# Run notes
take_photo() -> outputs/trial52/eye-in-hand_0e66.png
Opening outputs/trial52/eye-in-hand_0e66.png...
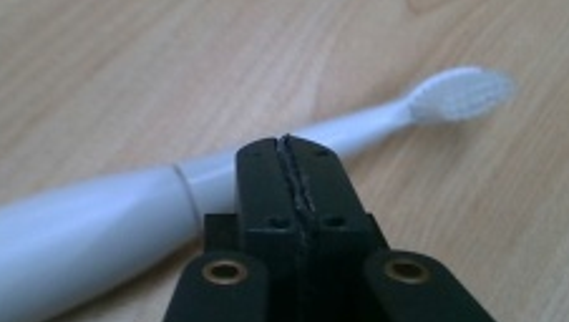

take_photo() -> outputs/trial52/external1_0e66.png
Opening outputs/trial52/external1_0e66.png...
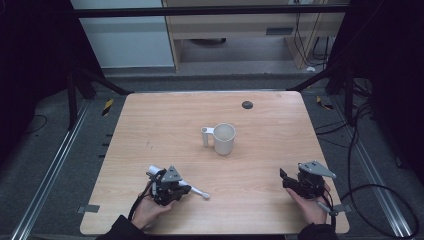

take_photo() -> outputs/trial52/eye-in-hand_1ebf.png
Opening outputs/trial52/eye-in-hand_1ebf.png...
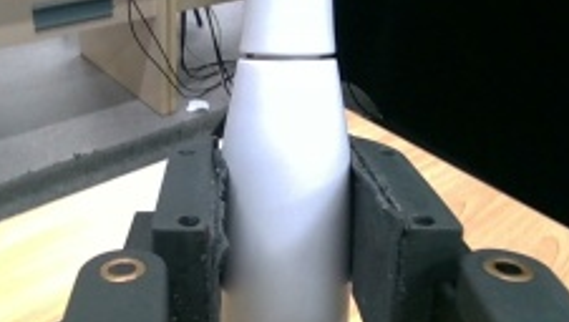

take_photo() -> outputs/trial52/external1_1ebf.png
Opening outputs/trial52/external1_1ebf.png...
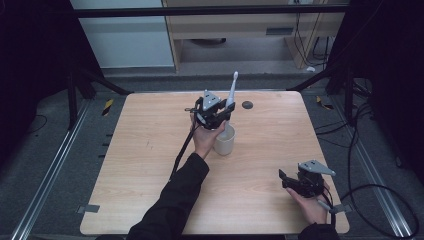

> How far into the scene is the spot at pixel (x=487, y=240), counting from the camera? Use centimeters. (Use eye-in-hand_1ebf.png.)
40.9 cm.
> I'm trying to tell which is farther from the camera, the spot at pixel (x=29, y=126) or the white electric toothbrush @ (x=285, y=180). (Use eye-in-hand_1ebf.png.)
The spot at pixel (x=29, y=126).
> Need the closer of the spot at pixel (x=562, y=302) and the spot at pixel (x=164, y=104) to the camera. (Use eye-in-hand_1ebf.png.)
The spot at pixel (x=562, y=302).
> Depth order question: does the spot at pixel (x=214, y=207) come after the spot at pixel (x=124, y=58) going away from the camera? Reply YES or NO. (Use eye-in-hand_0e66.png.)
NO.
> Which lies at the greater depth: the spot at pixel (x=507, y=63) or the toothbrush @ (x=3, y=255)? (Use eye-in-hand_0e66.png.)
The spot at pixel (x=507, y=63).
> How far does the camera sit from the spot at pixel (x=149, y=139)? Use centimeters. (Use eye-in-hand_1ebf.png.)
158.1 cm.
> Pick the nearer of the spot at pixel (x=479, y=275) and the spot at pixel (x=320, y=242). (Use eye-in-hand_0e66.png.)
The spot at pixel (x=320, y=242).
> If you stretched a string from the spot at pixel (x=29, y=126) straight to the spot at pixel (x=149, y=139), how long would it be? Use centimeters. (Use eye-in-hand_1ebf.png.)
36.8 cm.
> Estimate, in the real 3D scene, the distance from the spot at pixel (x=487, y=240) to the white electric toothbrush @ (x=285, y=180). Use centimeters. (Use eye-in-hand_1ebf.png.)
35.1 cm.
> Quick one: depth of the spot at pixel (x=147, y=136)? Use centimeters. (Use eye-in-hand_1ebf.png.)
158.4 cm.
